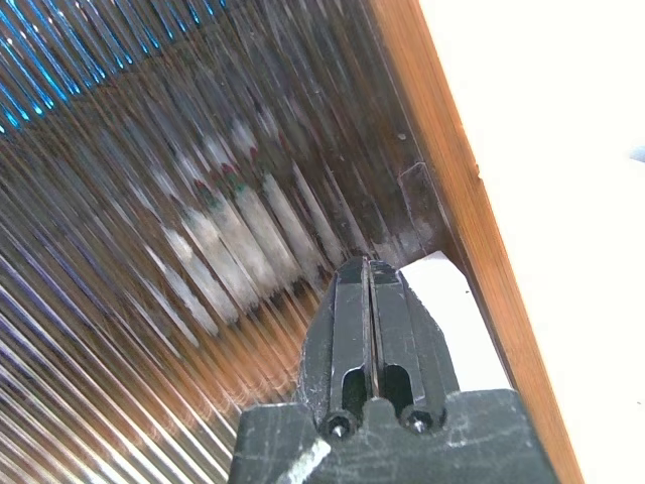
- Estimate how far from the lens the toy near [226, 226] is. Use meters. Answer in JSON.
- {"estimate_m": 0.138}
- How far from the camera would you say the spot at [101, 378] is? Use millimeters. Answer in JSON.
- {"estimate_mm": 154}
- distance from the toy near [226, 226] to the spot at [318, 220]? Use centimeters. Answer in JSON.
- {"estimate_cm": 3.4}
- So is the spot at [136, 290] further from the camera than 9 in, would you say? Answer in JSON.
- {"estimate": false}
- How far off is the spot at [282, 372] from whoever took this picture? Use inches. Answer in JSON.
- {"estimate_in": 6.2}
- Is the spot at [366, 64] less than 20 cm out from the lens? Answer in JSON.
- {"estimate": true}
